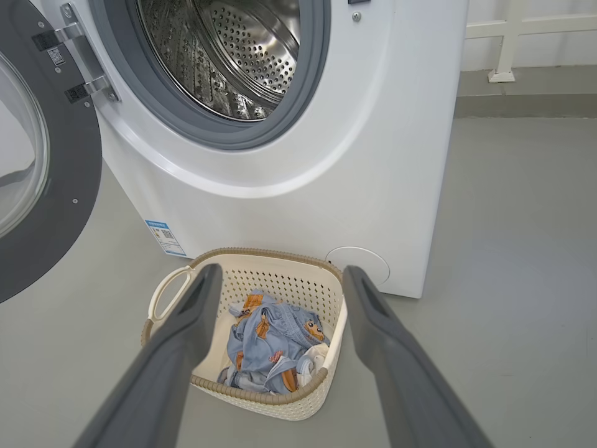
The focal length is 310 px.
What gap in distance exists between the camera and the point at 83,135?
0.423 meters

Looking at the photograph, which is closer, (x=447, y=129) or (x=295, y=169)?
(x=447, y=129)

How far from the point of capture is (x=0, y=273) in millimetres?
368

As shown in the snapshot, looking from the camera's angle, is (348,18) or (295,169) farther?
(295,169)

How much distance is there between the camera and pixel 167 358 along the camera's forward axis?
2.51 inches

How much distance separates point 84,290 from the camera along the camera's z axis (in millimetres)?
690

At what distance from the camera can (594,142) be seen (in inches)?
31.87

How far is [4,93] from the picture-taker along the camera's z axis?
34.3cm

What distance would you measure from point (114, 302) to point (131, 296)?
1.58 inches

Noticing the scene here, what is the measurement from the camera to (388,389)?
7.0 centimetres

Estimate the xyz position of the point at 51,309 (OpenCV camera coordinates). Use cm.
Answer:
(-57.5, 20.0, 66.0)

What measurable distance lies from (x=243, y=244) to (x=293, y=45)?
426mm

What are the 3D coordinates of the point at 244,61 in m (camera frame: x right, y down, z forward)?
(-0.119, -0.358, 0.669)

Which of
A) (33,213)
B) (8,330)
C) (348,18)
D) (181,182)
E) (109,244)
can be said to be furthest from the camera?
(109,244)

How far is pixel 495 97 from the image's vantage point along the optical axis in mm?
938

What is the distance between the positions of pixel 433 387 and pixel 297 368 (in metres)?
0.364

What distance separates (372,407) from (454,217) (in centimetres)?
43.1
